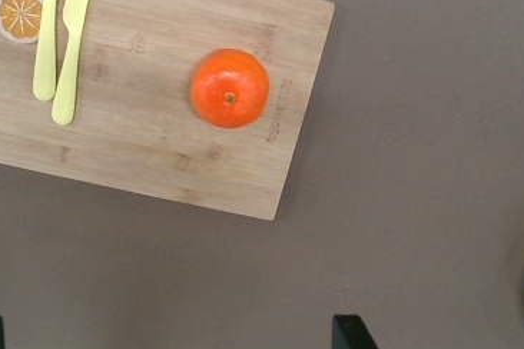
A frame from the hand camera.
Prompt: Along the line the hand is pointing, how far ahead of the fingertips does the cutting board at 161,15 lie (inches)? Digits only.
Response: 15.1

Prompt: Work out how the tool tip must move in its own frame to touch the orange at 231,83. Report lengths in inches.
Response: 1.3 right, 2.5 up and 13.3 forward

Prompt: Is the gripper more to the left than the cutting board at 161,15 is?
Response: No.

